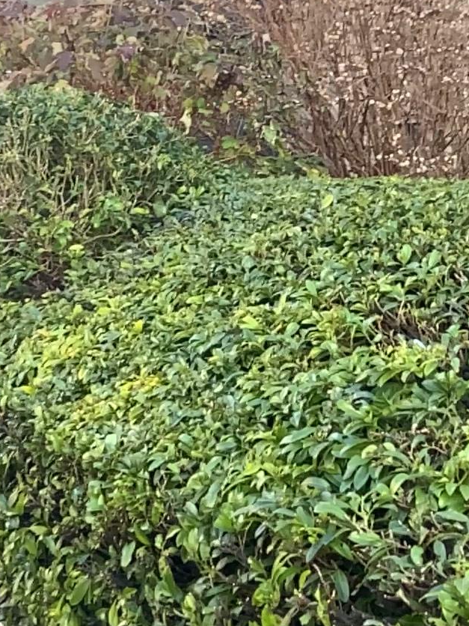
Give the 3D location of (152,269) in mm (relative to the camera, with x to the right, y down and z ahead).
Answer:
(-339, -176, 4932)

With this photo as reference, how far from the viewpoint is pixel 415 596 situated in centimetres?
251

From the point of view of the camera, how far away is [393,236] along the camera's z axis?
4.20 metres

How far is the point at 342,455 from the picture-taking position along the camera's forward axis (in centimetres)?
295

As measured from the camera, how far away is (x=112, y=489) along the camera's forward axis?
3.53 meters

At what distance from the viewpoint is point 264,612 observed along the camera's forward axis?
2.81 metres

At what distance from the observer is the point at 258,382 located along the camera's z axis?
11.7 feet

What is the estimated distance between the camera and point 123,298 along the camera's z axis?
4690 millimetres

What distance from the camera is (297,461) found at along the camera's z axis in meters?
3.06

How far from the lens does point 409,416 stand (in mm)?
2994
